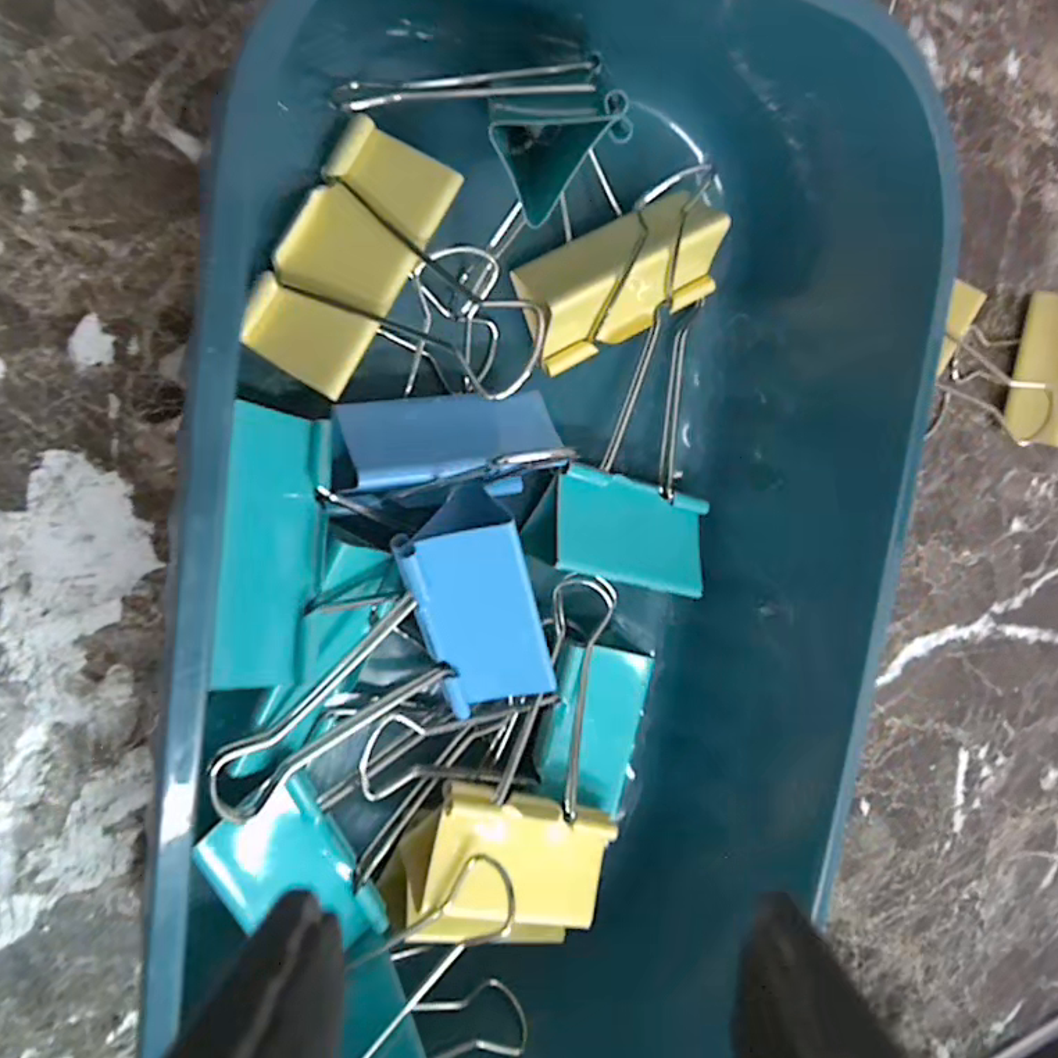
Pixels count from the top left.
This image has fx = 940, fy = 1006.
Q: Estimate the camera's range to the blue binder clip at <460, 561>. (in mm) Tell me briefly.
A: 208 millimeters or so.
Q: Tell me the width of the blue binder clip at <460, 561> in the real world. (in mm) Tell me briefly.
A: Roughly 26 millimeters.
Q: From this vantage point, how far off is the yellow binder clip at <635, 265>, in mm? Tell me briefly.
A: Close to 221 millimeters.
